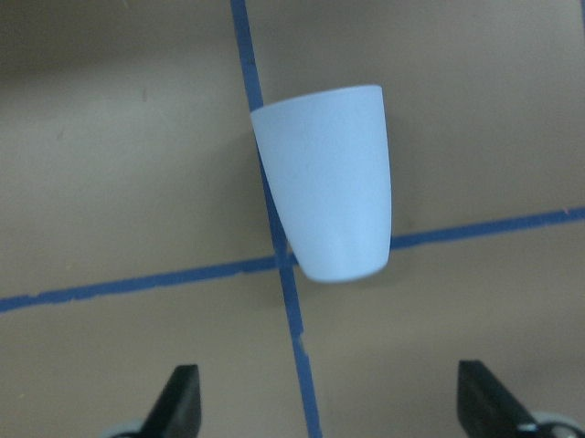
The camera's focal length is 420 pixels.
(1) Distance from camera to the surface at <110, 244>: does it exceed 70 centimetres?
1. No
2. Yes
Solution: 1
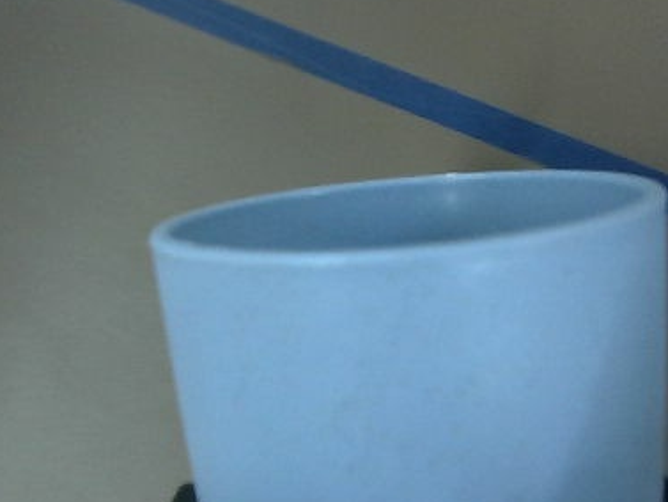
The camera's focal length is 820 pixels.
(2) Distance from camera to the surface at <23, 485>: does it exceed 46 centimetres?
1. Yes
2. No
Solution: 2
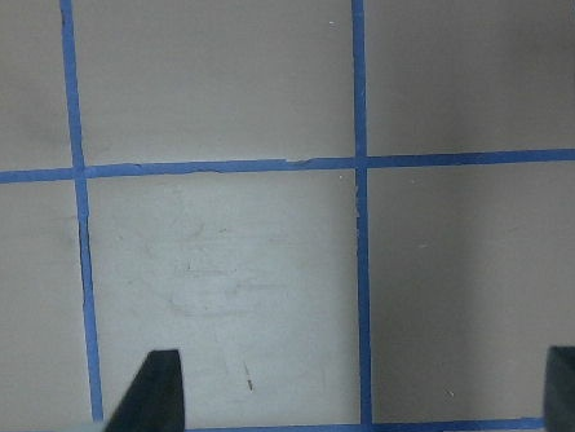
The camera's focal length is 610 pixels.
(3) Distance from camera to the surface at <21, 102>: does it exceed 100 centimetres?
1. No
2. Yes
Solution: 1
